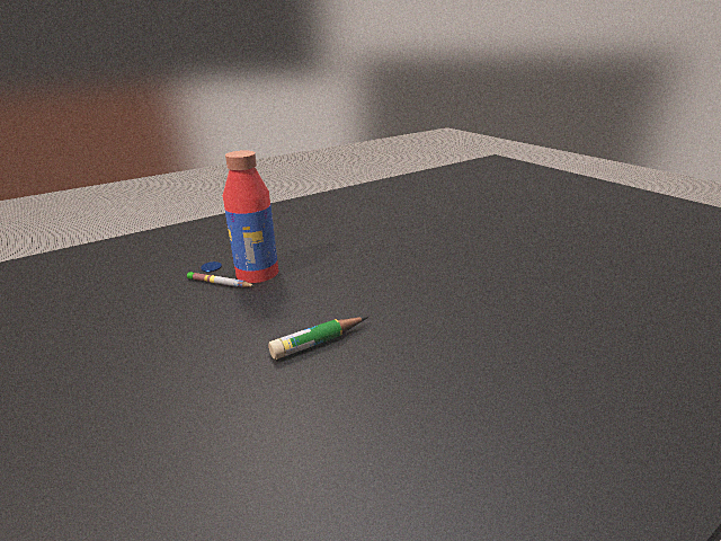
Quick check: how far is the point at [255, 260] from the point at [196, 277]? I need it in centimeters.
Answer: 7.4
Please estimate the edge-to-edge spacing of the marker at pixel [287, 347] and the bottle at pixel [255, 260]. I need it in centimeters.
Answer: 12.7
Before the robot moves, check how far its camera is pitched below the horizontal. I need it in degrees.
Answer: 28
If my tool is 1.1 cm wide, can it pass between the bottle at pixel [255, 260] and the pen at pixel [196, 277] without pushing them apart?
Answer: no
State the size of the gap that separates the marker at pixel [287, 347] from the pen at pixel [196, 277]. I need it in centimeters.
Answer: 11.5
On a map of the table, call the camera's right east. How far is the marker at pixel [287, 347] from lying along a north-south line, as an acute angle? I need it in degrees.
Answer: 60
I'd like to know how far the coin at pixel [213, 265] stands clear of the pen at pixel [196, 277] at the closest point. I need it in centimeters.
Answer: 1.5
